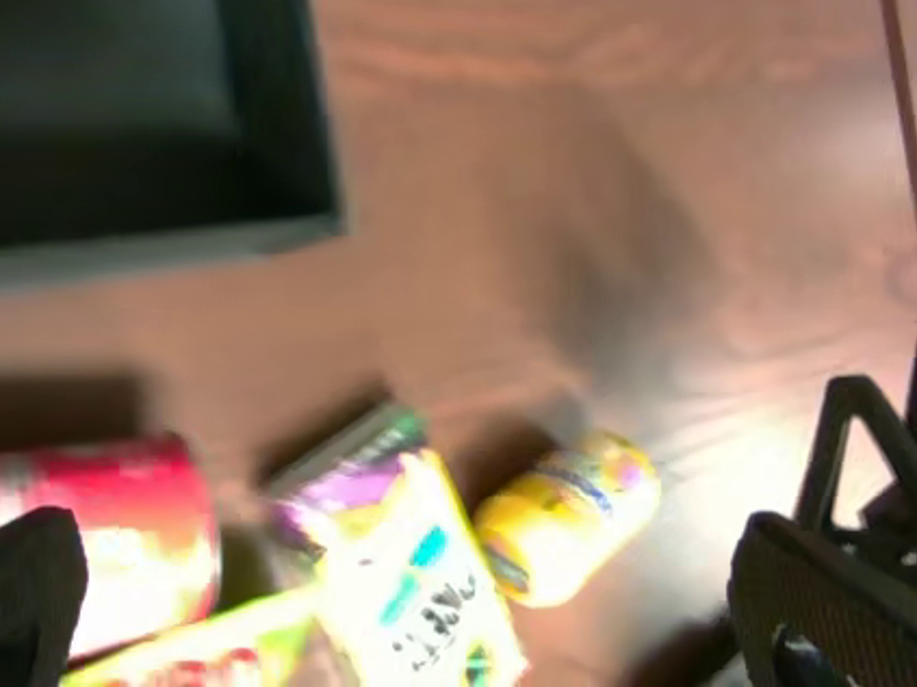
How long do you think the container near (553, 525) is in mm? Just the number.
102
width check, the container near (553, 525) vs 100 millimetres: is it wider
No
Of the container near (553, 525) and the green packet near (235, 651), which is a longer way from the camera?
container
Please compute the straight-line distance between the green packet near (235, 651) and the container near (553, 525). [mm] Just the number.
156
